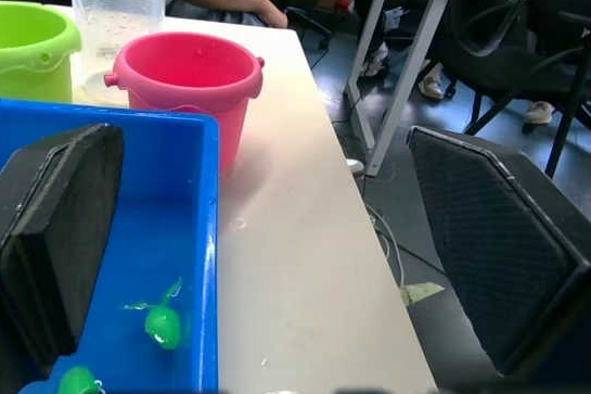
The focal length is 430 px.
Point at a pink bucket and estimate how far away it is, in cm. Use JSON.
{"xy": [180, 70], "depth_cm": 37.5}
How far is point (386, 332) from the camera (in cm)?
26.1
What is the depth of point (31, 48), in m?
0.313
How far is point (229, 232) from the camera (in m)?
0.315
